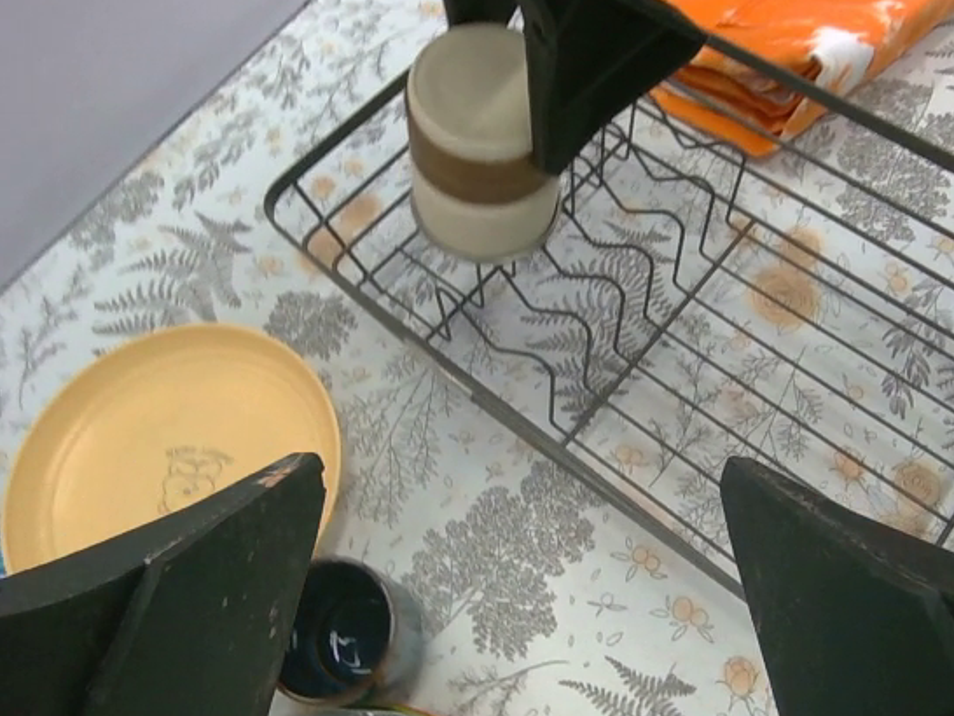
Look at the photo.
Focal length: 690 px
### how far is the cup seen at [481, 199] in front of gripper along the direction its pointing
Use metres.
0.164m

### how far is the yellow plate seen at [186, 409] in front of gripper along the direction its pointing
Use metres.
0.183m

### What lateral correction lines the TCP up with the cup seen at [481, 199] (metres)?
left 0.019m

